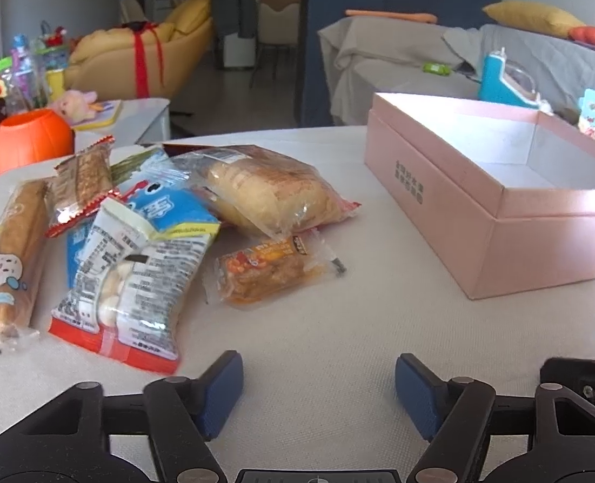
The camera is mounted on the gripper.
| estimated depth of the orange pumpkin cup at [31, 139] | 19.7 in |
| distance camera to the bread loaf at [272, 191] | 8.0 in |
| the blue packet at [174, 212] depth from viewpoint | 8.5 in |
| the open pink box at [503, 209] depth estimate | 7.0 in |
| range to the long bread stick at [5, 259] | 6.8 in |
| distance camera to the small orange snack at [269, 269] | 7.9 in |
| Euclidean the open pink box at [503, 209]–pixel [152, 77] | 70.9 in |
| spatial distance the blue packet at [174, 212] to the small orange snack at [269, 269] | 2.5 in |
